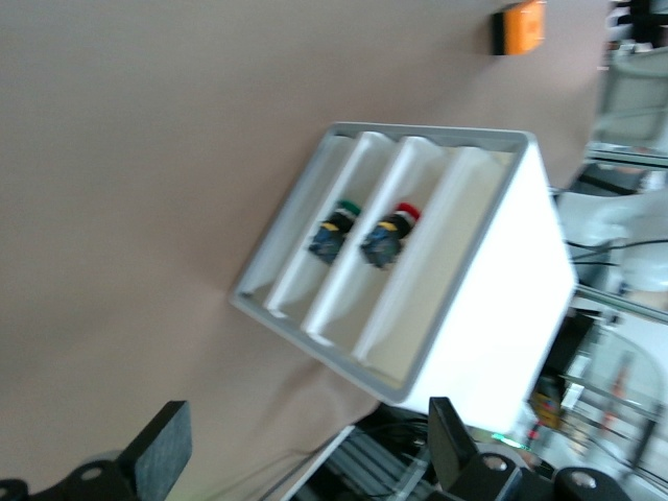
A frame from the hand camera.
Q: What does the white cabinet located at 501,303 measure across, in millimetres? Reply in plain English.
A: The real width of the white cabinet located at 501,303 is roughly 285 mm.
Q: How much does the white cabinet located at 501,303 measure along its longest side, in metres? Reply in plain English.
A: Taking its longest dimension, the white cabinet located at 501,303 measures about 0.436 m.
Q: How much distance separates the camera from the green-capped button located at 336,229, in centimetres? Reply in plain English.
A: The camera sees the green-capped button located at 336,229 at a depth of 48.1 cm.
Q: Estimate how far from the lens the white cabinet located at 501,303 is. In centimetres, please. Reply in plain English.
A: The distance between the lens and the white cabinet located at 501,303 is 42.2 cm.
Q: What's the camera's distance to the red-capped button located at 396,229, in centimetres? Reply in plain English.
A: The red-capped button located at 396,229 has a depth from the camera of 45.1 cm.
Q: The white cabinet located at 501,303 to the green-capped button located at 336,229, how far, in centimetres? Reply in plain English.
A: The real-world distance between the white cabinet located at 501,303 and the green-capped button located at 336,229 is approximately 20.0 cm.
